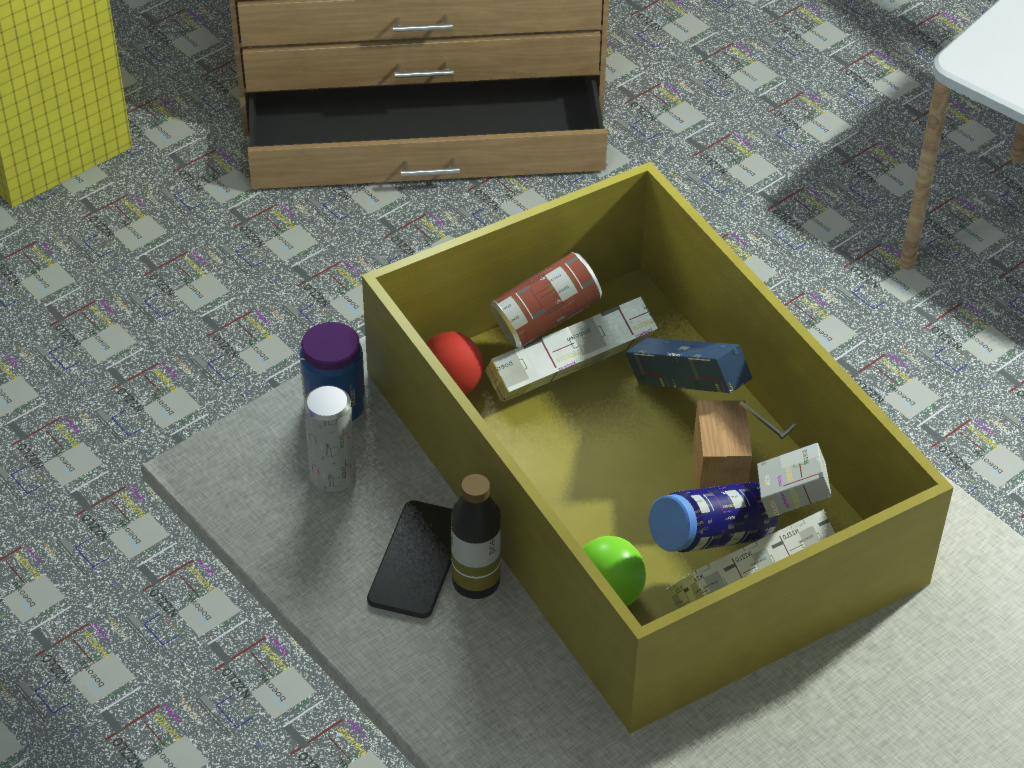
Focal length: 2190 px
### How far does the camera sit from point 464,553 in feet? Round it.
8

### Quick one: depth of the jar at 710,518 in feet? Round it.
8

### What's the distance from my viewpoint to the can at 330,439 in feet? Round it.
8

### Report the depth value at point 152,150. Give it in feet. Round it.
14

### i need the depth for point 991,223
Give it in feet. Round it.
13

### Order point 358,312 and point 639,210 by distance to the camera: which is closest?
point 639,210

